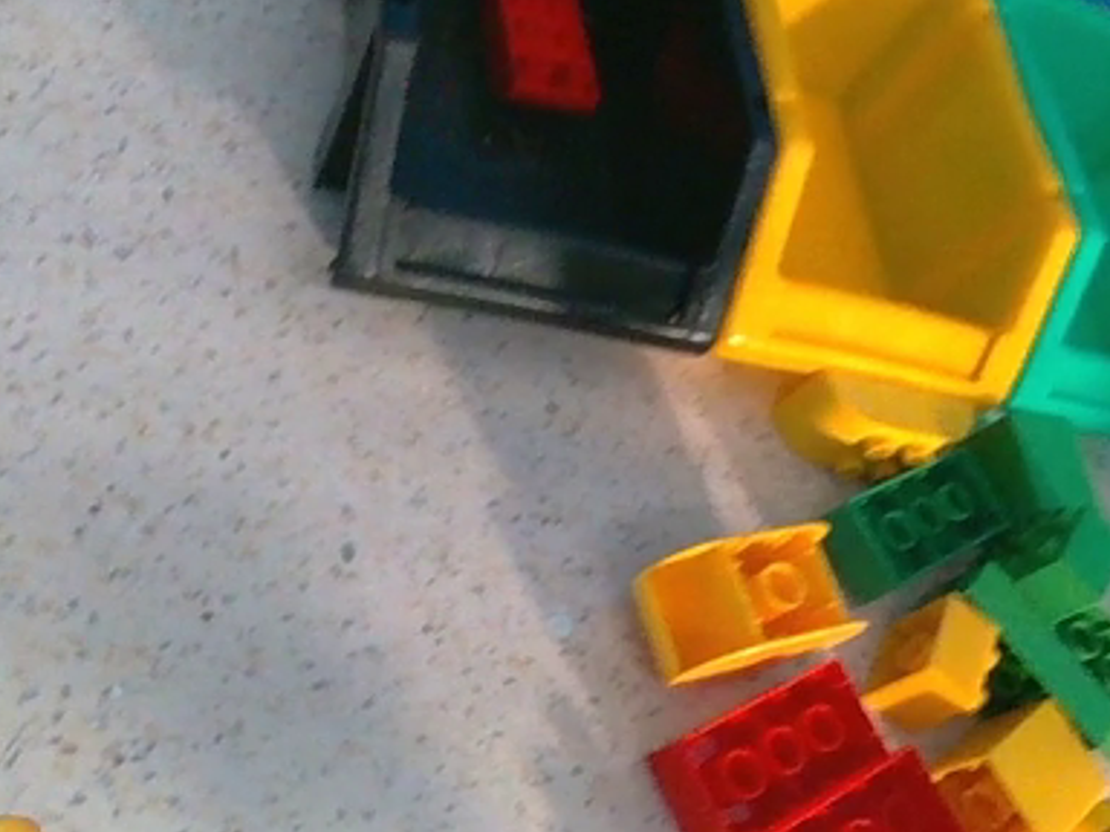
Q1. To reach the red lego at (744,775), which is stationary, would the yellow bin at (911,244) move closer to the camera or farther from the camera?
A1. Closer.

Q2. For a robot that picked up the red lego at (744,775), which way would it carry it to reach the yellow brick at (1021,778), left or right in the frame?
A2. Right.

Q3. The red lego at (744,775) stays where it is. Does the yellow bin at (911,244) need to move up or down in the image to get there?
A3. Down.

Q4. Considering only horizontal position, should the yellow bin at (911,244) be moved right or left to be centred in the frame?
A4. Left.

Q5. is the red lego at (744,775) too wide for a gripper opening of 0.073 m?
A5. No.

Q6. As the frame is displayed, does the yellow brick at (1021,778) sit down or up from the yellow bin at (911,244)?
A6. Down.

